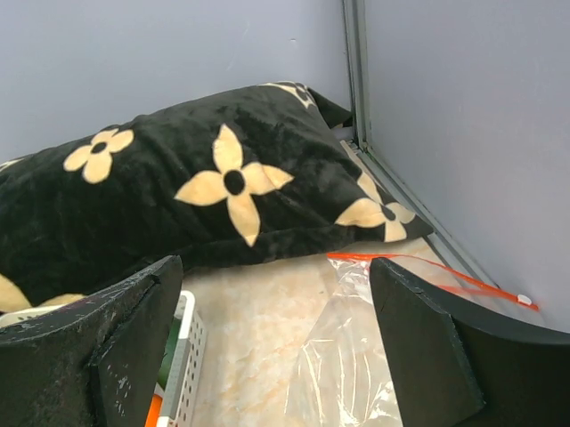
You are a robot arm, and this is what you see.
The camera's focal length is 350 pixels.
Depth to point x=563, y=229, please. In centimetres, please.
Around 33.2 centimetres.

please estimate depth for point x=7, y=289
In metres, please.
Around 0.446 metres.

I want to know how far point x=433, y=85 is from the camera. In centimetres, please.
Around 45.7 centimetres.

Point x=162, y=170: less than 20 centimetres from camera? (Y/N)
N.

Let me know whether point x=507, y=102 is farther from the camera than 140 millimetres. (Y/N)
Y.

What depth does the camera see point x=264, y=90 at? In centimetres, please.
Around 56.6 centimetres.

